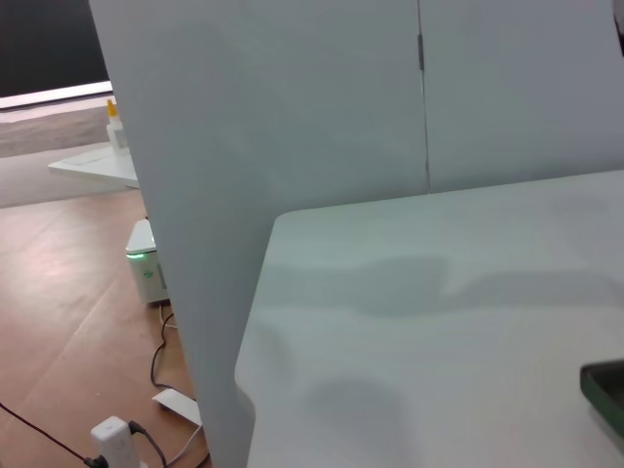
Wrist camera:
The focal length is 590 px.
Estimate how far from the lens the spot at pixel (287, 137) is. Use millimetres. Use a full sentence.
In camera coordinates, the spot at pixel (287, 137) has a depth of 799 millimetres.
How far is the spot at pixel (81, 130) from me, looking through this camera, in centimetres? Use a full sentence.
Along the camera's viewing axis, the spot at pixel (81, 130) is 391.4 centimetres out.
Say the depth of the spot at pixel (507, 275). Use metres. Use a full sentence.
From the lens, the spot at pixel (507, 275) is about 0.576 metres away.
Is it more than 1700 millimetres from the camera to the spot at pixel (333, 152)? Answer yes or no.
no
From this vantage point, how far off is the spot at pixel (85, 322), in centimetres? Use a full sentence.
Seen from the camera, the spot at pixel (85, 322) lies at a depth of 211.7 centimetres.
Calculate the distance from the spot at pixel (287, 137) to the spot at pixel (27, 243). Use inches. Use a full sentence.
The distance of the spot at pixel (287, 137) from the spot at pixel (27, 243) is about 99.0 inches.
